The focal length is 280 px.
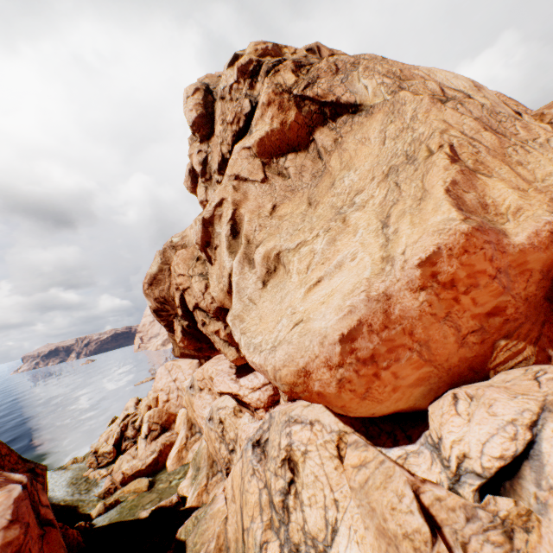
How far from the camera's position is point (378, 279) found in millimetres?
8383

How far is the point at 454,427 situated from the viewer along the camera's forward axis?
7.65 meters

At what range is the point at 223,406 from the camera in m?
23.8

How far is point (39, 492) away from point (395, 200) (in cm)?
2258

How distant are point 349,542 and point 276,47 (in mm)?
25814

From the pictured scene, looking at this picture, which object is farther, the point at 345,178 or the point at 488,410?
the point at 345,178

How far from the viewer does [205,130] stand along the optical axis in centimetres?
1834

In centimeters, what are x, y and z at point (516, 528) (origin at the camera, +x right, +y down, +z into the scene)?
(528, 555, 609)

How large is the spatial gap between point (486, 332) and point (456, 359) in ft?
4.27

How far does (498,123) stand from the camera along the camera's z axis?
41.7 feet

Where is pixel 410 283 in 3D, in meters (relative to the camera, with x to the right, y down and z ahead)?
(3.89, 0.21, 8.00)

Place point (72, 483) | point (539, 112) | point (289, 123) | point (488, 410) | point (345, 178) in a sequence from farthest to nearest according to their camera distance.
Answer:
point (72, 483) > point (539, 112) > point (289, 123) > point (345, 178) > point (488, 410)

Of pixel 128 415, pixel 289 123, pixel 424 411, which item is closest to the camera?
pixel 424 411

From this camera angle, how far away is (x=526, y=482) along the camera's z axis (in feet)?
20.9

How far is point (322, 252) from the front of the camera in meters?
9.99

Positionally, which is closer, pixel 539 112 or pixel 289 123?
pixel 289 123

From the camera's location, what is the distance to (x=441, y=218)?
8.01 meters

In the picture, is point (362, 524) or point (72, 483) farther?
point (72, 483)

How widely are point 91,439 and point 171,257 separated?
42.5 metres

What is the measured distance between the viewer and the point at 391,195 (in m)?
10.3

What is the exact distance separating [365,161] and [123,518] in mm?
33861

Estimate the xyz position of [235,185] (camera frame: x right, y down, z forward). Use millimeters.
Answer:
(-2149, -4773, 14477)

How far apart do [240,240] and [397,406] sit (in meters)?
8.99
